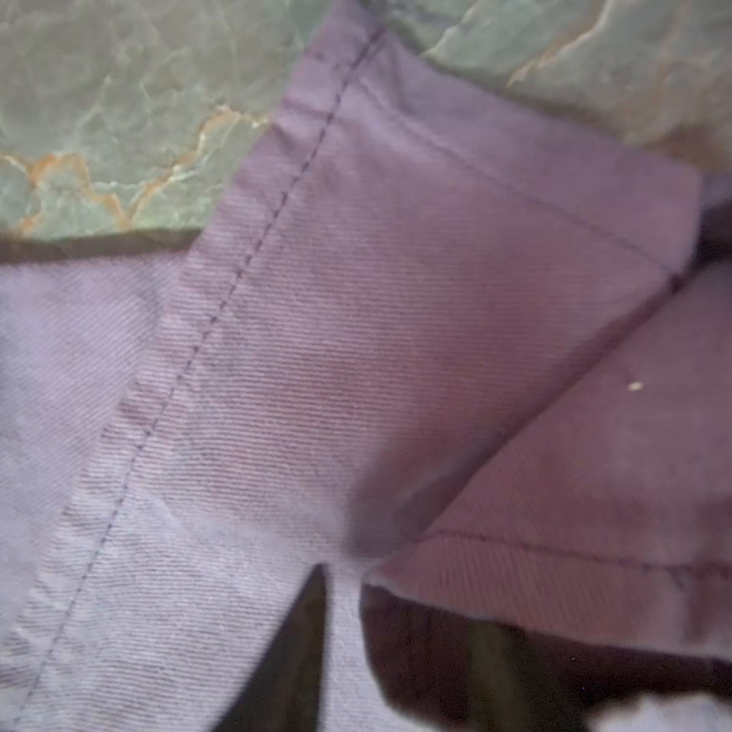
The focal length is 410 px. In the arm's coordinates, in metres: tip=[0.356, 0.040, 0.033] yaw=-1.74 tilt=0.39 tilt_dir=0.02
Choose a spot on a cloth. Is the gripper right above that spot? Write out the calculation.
Cloth: at (531, 372)
Spot straight below the gripper: (393, 541)
Gap right in the picture ~ 0.035 m
Gap up in the picture ~ 0.046 m
Picture right, in the arm's axes = (cos(yaw), sin(yaw)) = (cos(-1.74), sin(-1.74)) = (-0.168, -0.986)
Picture up, in the arm's axes = (-sin(yaw), cos(yaw)) = (0.986, -0.168)
Move = gap right * picture right + gap up * picture up = 0.035 * (-0.168, -0.986) + 0.046 * (0.986, -0.168) = (0.039, -0.042) m
New position = tip + move = (0.356, 0.040) + (0.039, -0.042) = (0.395, -0.002) m
Length of the move = sqrt(0.039**2 + (-0.042)**2) = 0.057 m
Lined up (within 0.02 m)? 0.057 >= 0.02, so no
